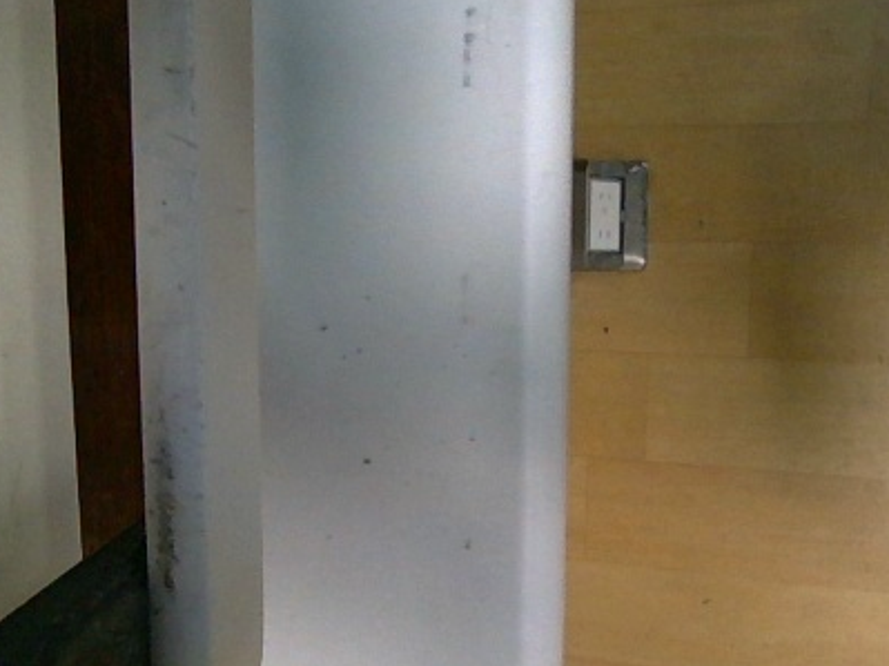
State the lateral offset of the handle at <197, 295> with respect to the gripper tips. In mm, please. Use a full sentence.
Answer:
Measured sideways from the fingers, the position of the handle at <197, 295> is 35 mm to the left.
How big a vertical shift, in the gripper's own frame, aims the gripper at the handle at <197, 295> (mm)? Use a full sentence.
Answer:
Relative to where the jaws point in the wrist view, the handle at <197, 295> is 34 mm up.
